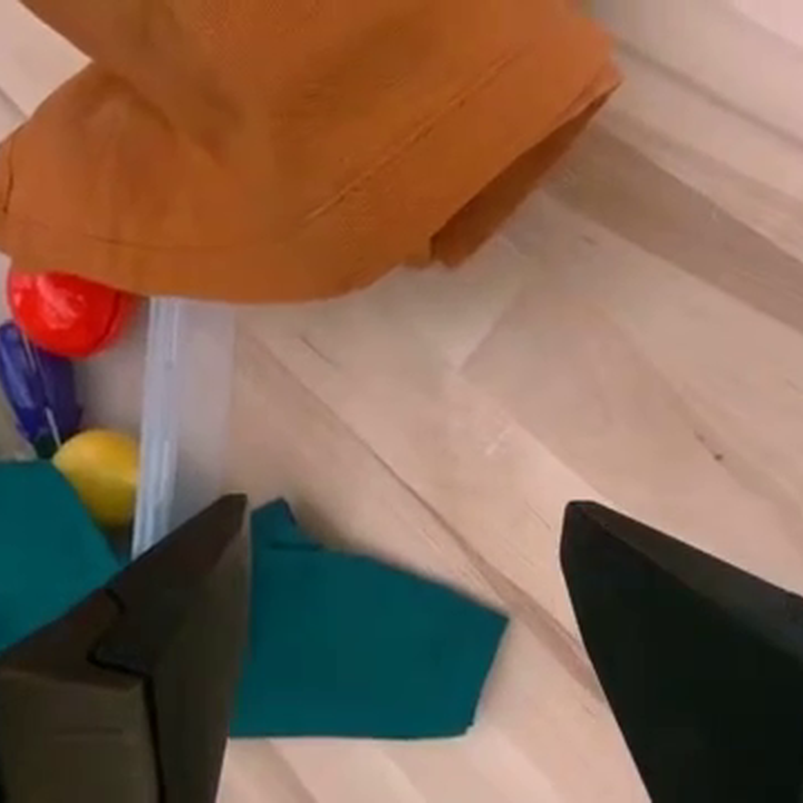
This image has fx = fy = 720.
**Sideways, where's the orange cloth at pixel [284, 146] compared to the fingertips? Answer in a sentence.**
The sideways correction needed to align the end effector with the orange cloth at pixel [284, 146] is 1.8 cm left.

**Sideways, where's the box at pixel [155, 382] compared to the fingertips? Answer in a sentence.**
The sideways correction needed to align the end effector with the box is 7.4 cm left.

**tcp to the box along the approach axis, how far
Answer in a sentence.**
Looking down the gripper's axis, the fingertips are behind the box by 14.3 cm.

**Tell me how much farther the gripper must advance to line up with the orange cloth at pixel [284, 146]. Answer in a sentence.**
The forward offset of the orange cloth at pixel [284, 146] from the gripper's fingertips along the tool axis is 1.5 cm.

**Going 7.4 cm along the direction the fingers point: short of the green cloth at pixel [373, 645] still? Reply YES or NO.**
YES

